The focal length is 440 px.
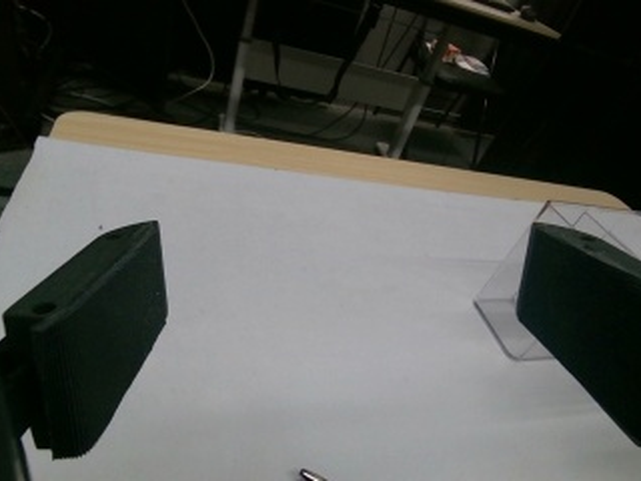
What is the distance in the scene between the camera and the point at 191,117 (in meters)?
1.744

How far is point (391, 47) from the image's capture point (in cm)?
187.4

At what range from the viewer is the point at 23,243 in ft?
0.870

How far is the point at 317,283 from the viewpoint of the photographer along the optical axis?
31.8 centimetres

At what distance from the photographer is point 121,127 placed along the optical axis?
17.03 inches

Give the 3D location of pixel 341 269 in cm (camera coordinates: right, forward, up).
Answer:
(1.6, 33.8, -2.2)

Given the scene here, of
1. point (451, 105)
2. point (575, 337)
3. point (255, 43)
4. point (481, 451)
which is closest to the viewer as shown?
point (575, 337)

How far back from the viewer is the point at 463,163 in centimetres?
217.5

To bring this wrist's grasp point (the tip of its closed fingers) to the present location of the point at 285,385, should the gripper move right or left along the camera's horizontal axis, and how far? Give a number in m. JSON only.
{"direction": "left", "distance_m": 0.028}

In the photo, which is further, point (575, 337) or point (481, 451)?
point (481, 451)

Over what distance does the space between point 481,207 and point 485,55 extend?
1.944m

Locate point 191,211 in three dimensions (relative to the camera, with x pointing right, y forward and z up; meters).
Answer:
(-0.101, 0.338, 0.023)

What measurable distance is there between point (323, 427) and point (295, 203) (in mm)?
207

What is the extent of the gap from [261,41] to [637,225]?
1.432 meters

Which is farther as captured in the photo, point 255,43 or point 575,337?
point 255,43

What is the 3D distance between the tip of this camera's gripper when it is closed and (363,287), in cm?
21.9

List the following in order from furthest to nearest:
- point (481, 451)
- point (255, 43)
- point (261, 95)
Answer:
point (261, 95) → point (255, 43) → point (481, 451)

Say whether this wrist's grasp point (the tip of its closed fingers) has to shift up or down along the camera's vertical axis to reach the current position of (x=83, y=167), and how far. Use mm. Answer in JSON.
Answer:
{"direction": "up", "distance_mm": 65}

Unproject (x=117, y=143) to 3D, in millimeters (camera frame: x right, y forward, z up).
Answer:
(-194, 410, 93)

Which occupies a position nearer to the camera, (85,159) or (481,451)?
(481,451)

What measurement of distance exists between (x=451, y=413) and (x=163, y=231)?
0.228 meters

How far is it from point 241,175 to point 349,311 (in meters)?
0.170

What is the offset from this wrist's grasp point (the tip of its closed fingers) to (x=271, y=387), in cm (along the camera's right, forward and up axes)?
(-3.5, 12.8, -7.4)

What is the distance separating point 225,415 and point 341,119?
203.4cm

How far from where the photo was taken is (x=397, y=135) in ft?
6.173

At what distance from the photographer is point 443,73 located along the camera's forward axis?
188.0 cm

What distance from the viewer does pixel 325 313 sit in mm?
297
